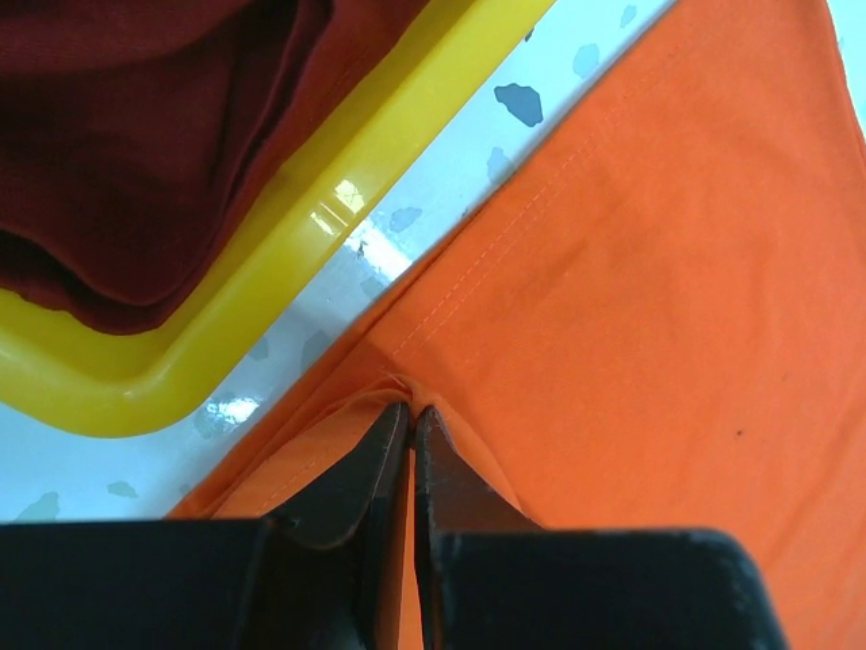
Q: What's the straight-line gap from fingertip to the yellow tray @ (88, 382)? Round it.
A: About 8 cm
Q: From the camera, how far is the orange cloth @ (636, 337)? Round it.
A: About 22 cm
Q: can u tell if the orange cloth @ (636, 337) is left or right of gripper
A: Right
